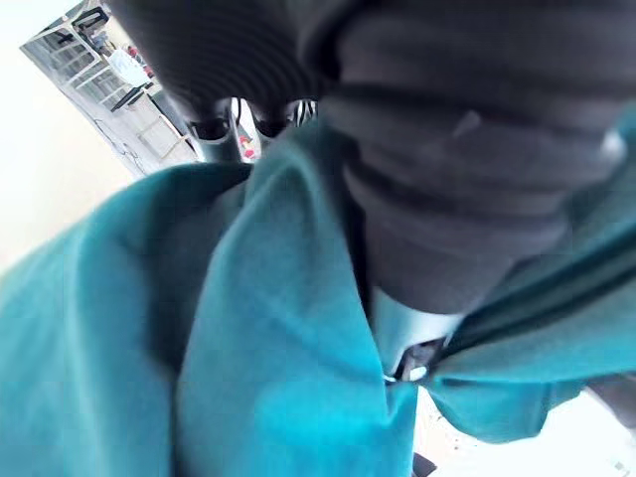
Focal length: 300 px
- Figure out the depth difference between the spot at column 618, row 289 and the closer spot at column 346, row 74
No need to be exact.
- 3 centimetres
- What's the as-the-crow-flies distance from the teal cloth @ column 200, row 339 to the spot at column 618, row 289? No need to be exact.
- 10 centimetres
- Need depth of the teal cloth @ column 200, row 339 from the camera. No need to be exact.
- 6 centimetres
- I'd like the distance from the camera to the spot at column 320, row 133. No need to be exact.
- 7 centimetres
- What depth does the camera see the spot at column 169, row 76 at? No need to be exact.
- 6 centimetres
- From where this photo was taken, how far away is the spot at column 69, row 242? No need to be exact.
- 8 centimetres
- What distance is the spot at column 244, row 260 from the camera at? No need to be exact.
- 7 centimetres
